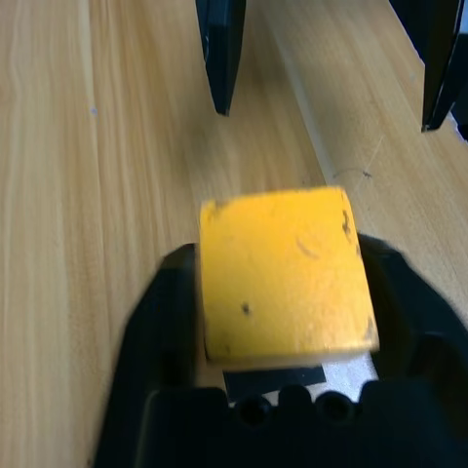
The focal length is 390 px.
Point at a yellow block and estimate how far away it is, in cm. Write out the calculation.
Position in the image: (285, 272)
Endpoints: (275, 193), (294, 364)
Apparent span = √((294 − 275)² + (364 − 193)²) = 172 px
True span ≈ 4.5 cm
Distance from the camera = focal length × true span / apparent span = 390 × 4.5 / 172 = 10.2 cm
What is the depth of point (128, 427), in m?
0.067
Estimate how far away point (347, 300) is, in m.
0.094
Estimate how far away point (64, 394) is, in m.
0.209
